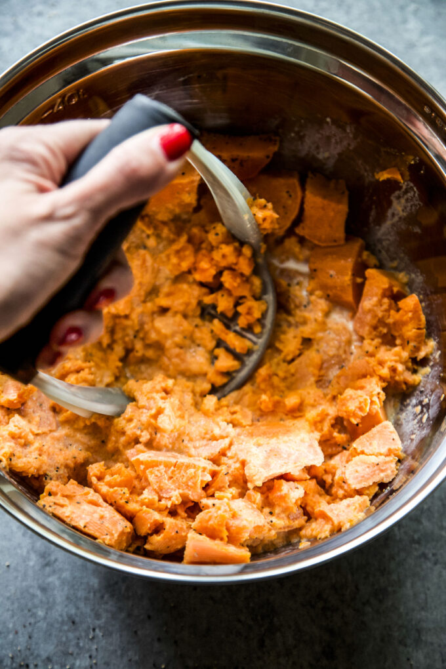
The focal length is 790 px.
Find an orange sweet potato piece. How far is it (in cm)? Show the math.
Pixel: (87, 513)
Endpoints: (44, 488), (131, 540)
Apparent size = sqrt((131 - 44)^2 + (540 - 488)^2) = 101 px
Real size ≈ 5.2 cm
Distance = focal length * real size / apparent size = 790 * 5.2 / 101 = 40.7 cm
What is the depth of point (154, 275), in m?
0.49
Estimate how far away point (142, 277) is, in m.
0.49
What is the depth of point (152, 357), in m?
0.50
